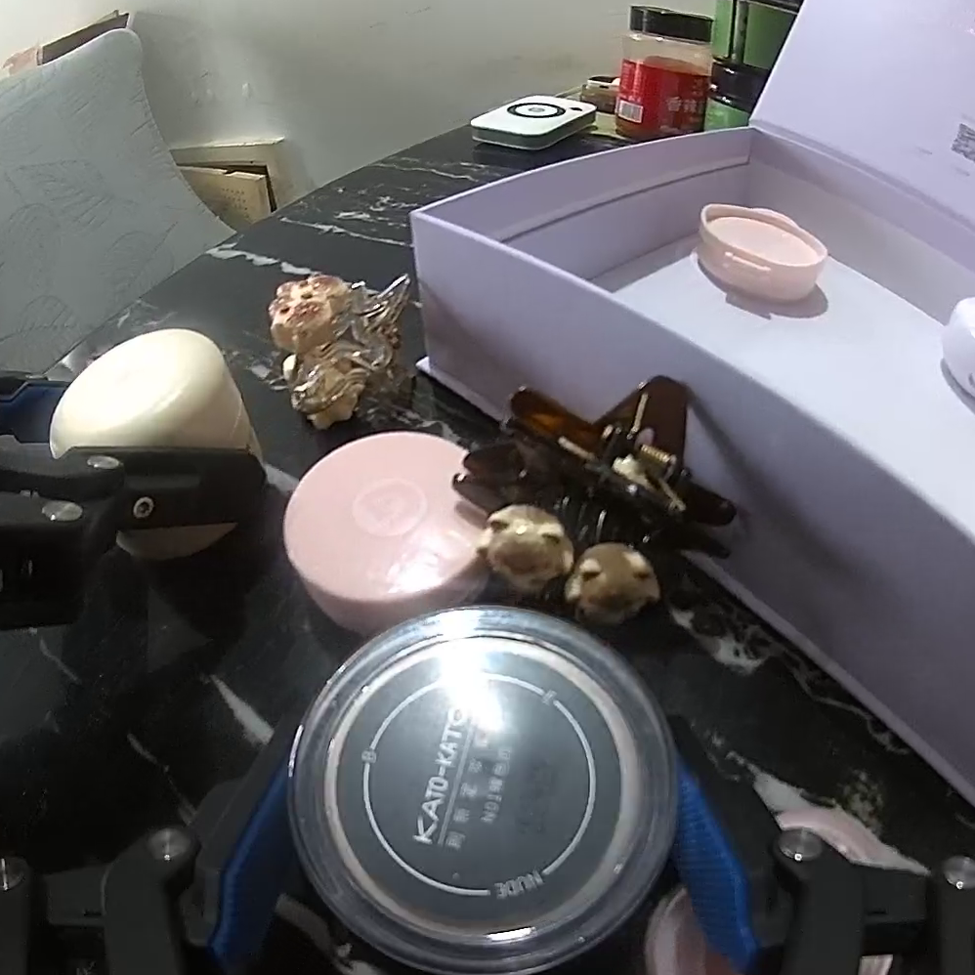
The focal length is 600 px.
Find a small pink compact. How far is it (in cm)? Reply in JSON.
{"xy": [380, 535], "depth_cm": 13.1}
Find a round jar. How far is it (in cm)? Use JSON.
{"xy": [662, 94], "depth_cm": 30.4}
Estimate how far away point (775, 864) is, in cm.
7.1
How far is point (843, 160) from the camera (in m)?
0.203
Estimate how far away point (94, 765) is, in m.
0.124
